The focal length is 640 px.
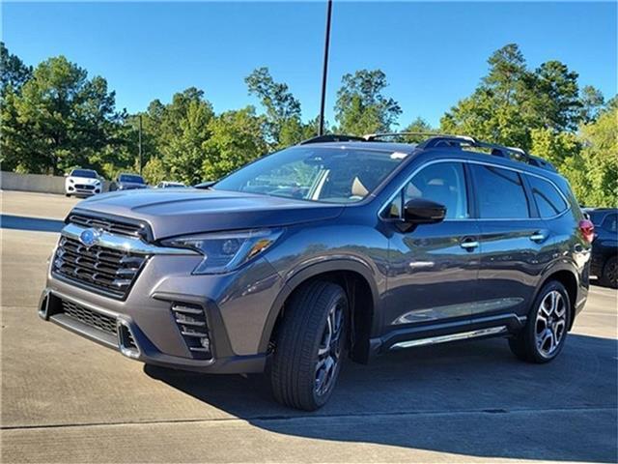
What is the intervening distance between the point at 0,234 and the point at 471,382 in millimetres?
9685

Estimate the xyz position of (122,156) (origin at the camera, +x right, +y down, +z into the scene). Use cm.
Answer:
(-1723, -699, 5938)

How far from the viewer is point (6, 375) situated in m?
4.20

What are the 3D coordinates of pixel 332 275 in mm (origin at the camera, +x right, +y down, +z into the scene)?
(153, 283, 4152)

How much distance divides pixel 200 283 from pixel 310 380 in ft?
3.12

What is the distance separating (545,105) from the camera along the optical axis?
61.6 m

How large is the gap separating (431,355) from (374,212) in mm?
2263

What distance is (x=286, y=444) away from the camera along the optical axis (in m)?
3.55

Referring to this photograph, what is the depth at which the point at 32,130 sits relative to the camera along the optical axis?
53406mm

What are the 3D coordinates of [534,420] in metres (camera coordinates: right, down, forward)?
(1.55, 1.29, 4.44)

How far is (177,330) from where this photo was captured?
11.5 feet

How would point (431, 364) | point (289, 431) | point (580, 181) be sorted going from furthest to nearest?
point (580, 181) → point (431, 364) → point (289, 431)

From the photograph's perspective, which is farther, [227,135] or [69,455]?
[227,135]

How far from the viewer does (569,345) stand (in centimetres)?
711

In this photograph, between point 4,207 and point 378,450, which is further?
point 4,207

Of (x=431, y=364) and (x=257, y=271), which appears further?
(x=431, y=364)

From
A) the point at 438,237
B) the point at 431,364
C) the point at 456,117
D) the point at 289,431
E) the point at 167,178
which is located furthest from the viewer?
the point at 167,178

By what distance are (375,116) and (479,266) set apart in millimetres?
68450

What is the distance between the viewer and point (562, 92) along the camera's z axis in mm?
62188

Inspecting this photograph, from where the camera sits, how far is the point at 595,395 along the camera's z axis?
5230 mm

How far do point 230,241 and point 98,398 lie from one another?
4.39 ft

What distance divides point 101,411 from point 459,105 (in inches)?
1741

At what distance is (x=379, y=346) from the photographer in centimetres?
438
